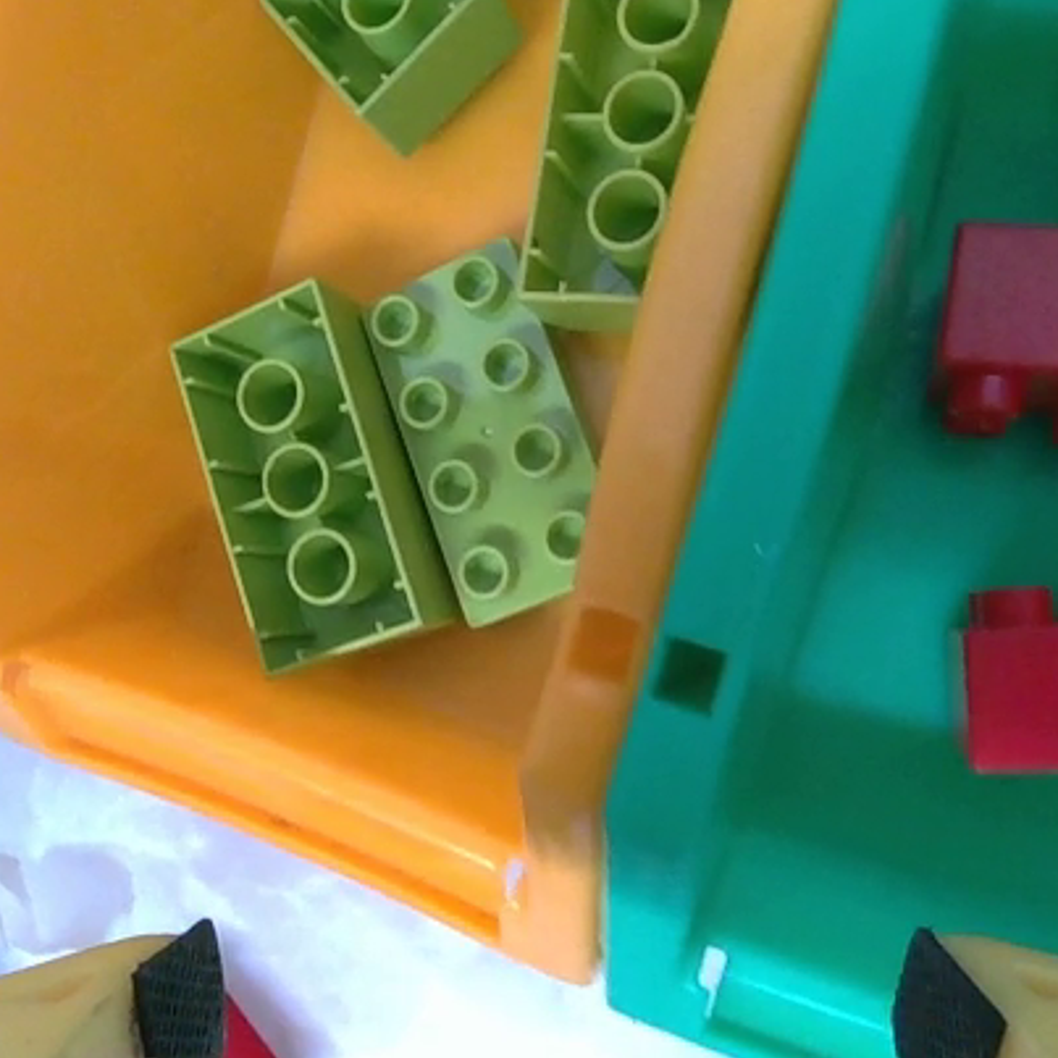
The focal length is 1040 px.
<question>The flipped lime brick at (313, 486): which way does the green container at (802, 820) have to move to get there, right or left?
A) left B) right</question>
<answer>A</answer>
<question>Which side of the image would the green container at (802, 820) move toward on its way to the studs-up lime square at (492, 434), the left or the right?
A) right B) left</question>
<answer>B</answer>
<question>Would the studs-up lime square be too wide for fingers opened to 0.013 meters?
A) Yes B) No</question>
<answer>A</answer>
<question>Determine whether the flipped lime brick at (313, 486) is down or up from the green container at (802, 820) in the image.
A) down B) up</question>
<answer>B</answer>
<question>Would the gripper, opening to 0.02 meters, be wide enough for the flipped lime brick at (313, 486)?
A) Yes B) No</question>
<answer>B</answer>
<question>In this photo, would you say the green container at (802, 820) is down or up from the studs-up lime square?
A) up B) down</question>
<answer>B</answer>
